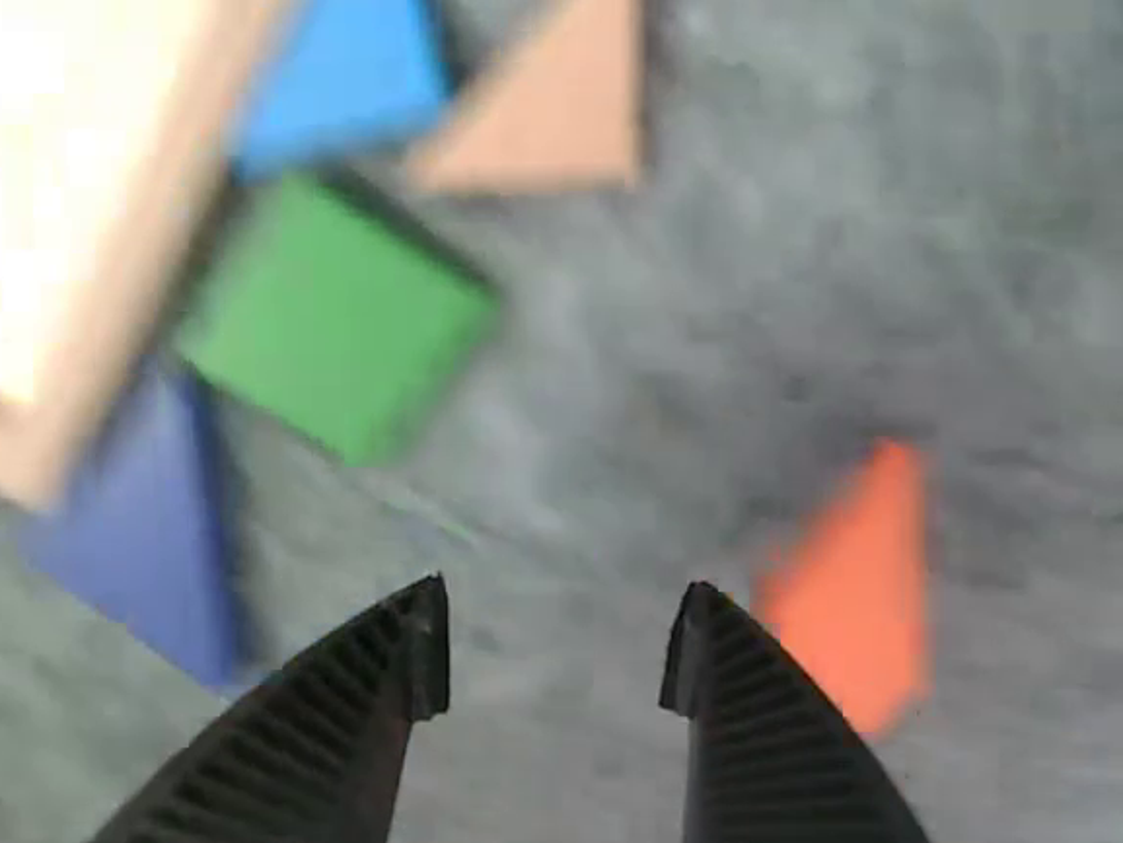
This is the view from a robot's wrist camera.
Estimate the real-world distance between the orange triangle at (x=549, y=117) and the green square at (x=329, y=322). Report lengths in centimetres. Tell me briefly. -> The distance from the orange triangle at (x=549, y=117) to the green square at (x=329, y=322) is 4.4 centimetres.
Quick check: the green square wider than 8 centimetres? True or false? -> false
